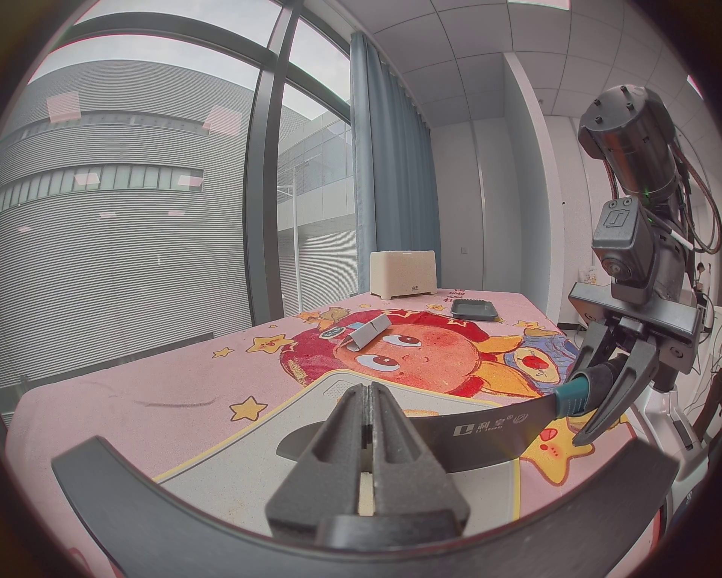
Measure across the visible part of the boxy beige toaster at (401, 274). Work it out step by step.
Real span ≈ 24.9 cm
Edge pixels: (369, 276), (436, 273)
Span in pixels = √((436 - 369)² + (276 - 273)²) = 67 px
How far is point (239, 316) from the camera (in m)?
0.771
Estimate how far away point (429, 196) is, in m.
2.150
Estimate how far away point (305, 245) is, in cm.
103.6
